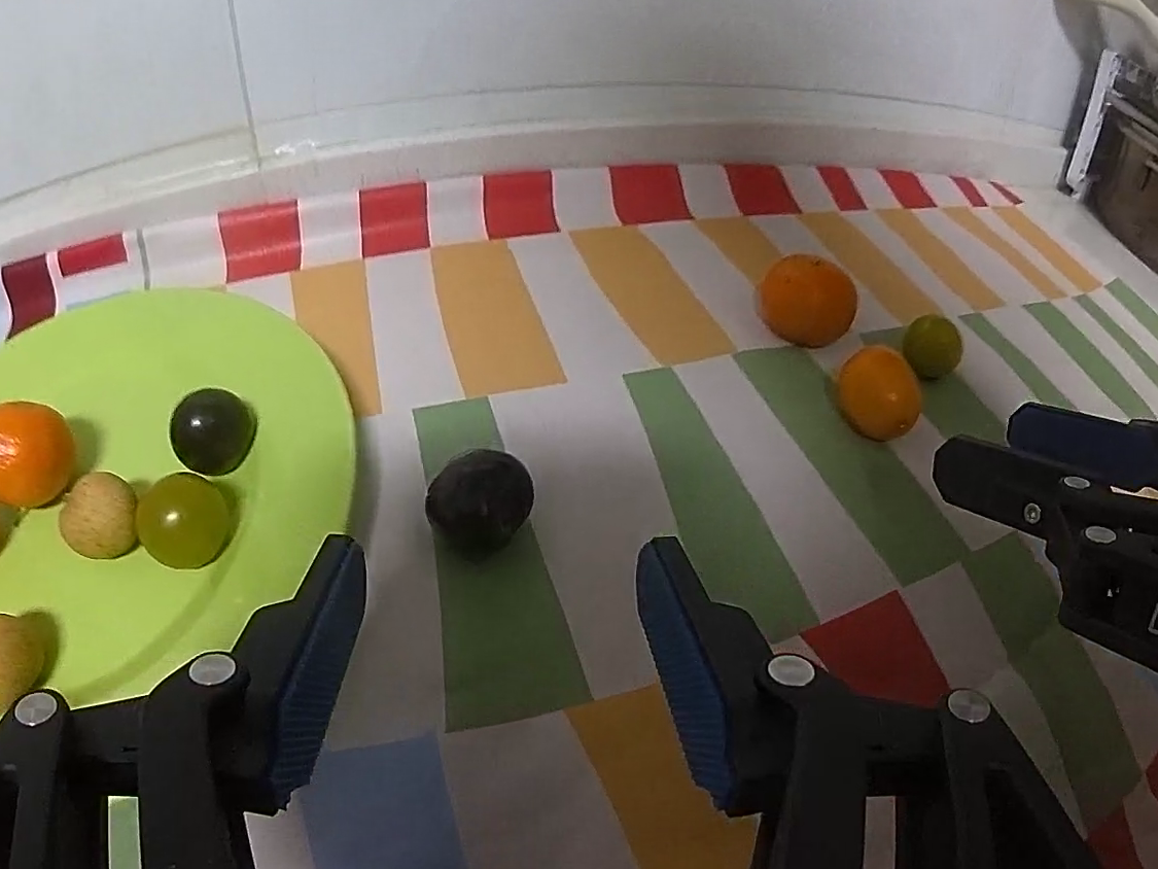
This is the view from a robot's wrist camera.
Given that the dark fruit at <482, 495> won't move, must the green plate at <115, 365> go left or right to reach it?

right

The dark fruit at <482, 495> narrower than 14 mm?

no

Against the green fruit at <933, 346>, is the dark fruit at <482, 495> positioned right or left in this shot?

left

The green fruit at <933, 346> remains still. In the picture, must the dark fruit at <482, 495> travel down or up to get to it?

up

